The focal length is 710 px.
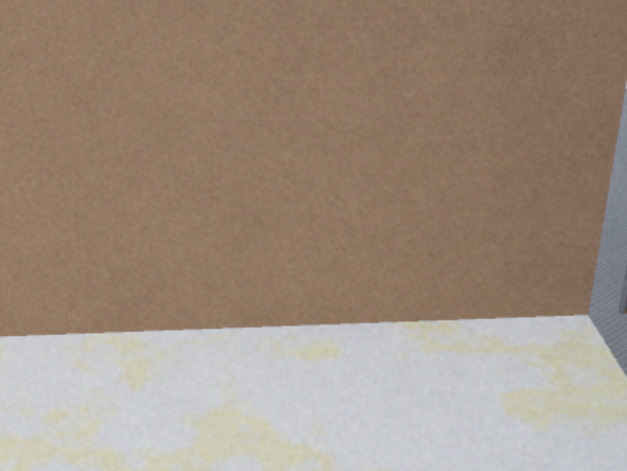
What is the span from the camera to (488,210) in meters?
0.46

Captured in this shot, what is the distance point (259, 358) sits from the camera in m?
0.44

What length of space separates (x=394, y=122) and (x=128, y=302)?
0.20 metres

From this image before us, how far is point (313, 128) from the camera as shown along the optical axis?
0.42m

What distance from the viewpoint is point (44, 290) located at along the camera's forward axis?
443 millimetres

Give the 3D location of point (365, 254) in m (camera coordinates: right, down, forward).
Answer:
(0.033, 0.012, 0.463)

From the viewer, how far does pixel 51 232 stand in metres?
0.43

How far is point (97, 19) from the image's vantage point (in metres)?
0.38

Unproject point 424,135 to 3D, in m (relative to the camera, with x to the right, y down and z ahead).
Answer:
(0.067, -0.060, 0.436)

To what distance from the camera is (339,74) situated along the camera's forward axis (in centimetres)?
41.4

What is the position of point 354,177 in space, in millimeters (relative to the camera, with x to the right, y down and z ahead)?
(25, -36, 441)

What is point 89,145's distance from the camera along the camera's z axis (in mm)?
409

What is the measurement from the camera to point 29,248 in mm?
430
